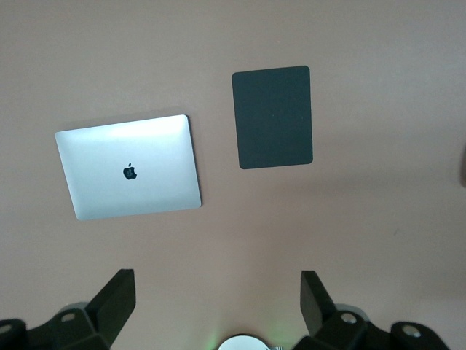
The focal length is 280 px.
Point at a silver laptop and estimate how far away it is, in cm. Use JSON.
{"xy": [132, 168], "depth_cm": 63.9}
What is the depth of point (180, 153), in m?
0.63
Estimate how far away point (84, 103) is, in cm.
61.8
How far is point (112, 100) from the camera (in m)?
0.61
